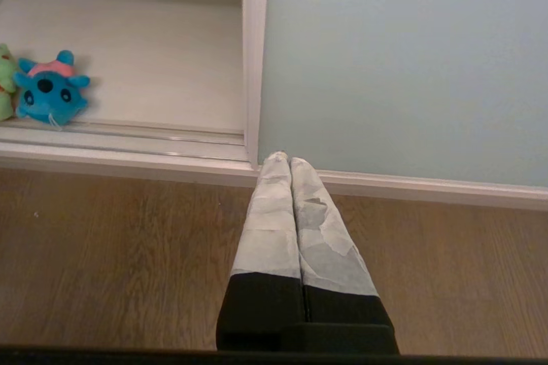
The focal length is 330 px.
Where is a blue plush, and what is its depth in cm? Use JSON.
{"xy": [50, 103], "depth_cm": 68.9}
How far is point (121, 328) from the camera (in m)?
0.647
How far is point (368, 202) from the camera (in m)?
0.832
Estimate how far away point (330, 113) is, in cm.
55.9
